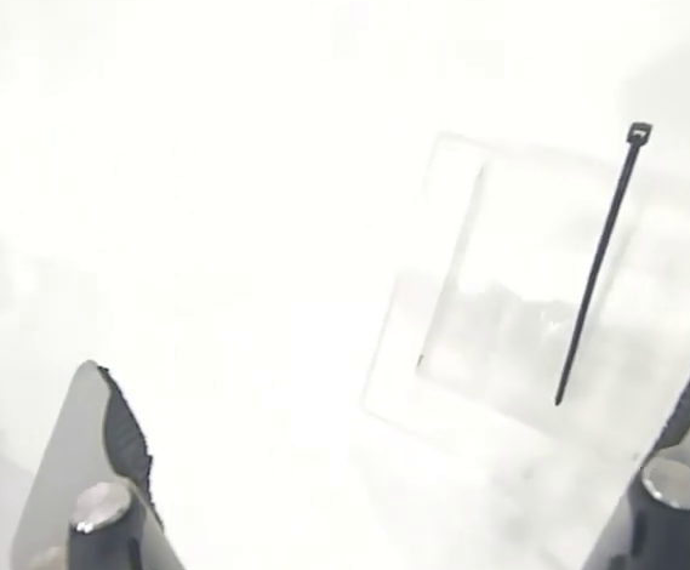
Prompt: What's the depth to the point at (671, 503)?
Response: From the lens, the point at (671, 503) is about 0.071 metres away.

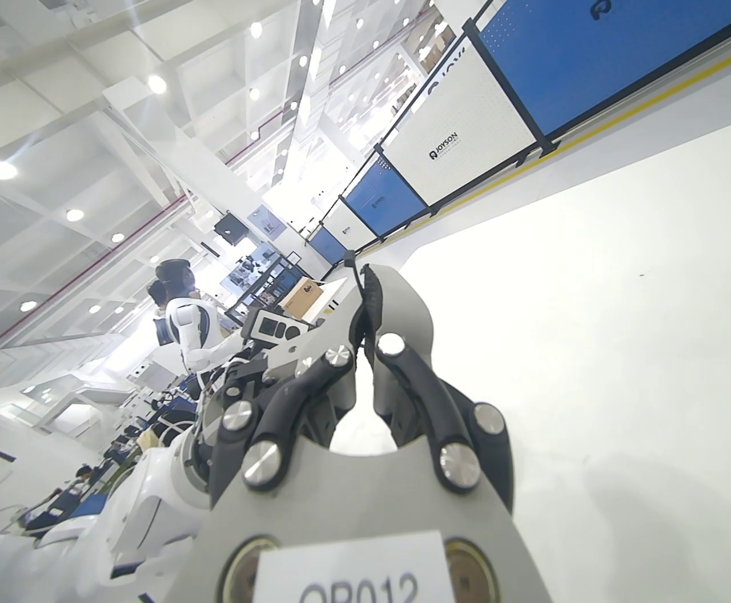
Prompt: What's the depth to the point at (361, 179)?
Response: From the lens, the point at (361, 179) is about 3.473 metres away.

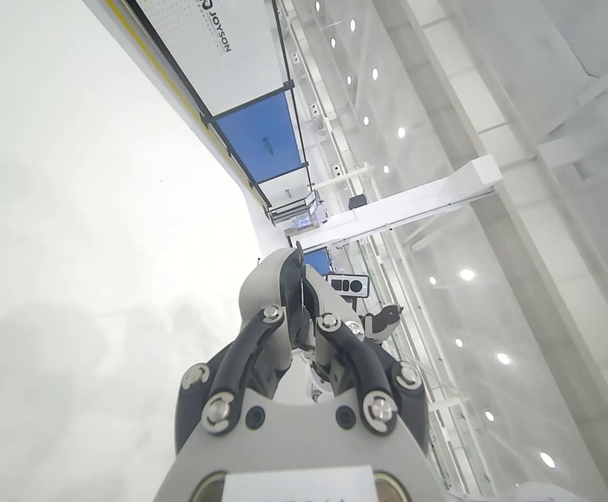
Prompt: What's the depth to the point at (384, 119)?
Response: From the lens, the point at (384, 119) is about 3.884 metres away.

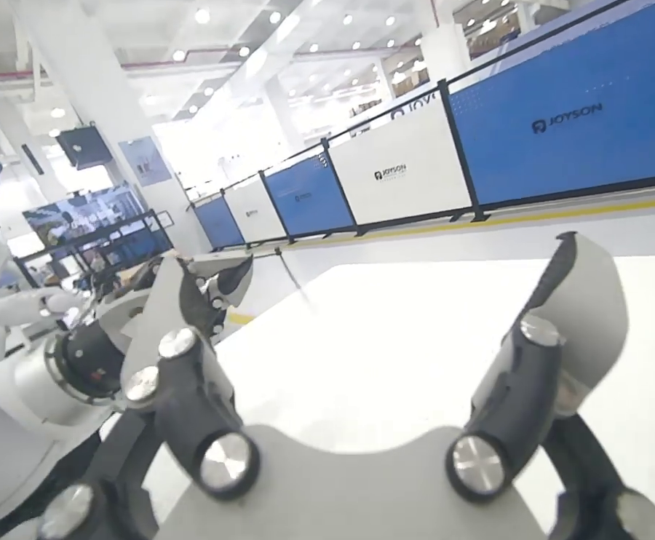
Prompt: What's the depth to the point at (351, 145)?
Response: From the lens, the point at (351, 145) is about 2.975 metres away.

